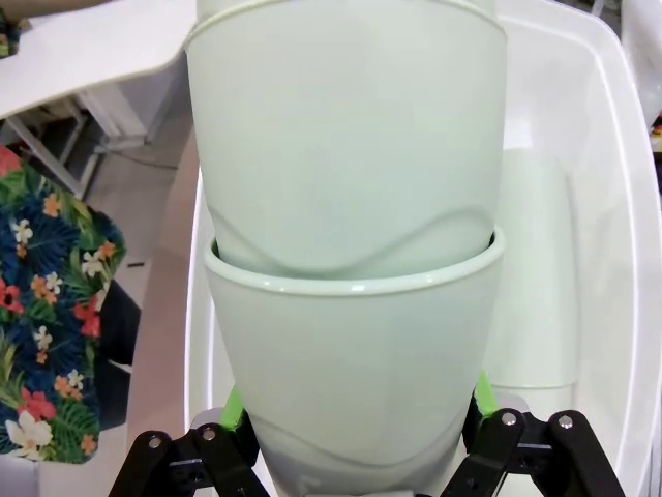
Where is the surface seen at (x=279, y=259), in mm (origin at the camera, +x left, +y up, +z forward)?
(10, -1, 73)

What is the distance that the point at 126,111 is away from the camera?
1676 mm

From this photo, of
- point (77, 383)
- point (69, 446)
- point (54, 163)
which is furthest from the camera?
point (54, 163)

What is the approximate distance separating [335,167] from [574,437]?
0.306 feet

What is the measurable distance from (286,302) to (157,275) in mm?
452

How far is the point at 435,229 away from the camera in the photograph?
0.071m

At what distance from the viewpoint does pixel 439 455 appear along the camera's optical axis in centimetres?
9.8

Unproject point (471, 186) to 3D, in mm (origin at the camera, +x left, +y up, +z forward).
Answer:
(-28, 14, 73)

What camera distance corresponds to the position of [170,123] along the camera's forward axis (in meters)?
1.883

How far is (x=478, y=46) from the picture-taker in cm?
6.1

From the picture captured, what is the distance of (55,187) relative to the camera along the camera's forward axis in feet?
1.318

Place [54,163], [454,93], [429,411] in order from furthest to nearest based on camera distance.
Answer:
1. [54,163]
2. [429,411]
3. [454,93]

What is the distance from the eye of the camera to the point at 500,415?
0.307ft

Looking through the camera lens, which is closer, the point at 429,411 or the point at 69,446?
the point at 429,411

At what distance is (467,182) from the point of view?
7.2cm

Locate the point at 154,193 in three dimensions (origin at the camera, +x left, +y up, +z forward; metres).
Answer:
(0.873, 0.307, 1.680)

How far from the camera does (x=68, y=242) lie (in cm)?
43.0

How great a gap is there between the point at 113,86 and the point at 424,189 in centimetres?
198.8

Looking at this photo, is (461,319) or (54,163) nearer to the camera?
(461,319)

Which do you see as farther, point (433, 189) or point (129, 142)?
point (129, 142)

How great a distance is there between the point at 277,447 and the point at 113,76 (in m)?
0.911

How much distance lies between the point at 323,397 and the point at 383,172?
0.050m

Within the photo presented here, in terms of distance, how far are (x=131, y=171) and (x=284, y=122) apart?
204.5 cm
